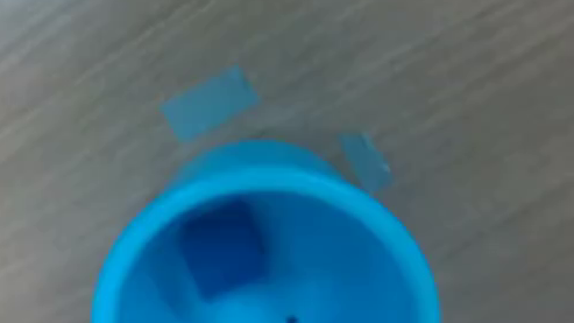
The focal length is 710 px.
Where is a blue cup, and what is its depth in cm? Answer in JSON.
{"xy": [264, 276], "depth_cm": 27.4}
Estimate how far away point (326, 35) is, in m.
0.254
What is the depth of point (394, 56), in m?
0.255
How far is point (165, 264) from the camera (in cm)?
25.6
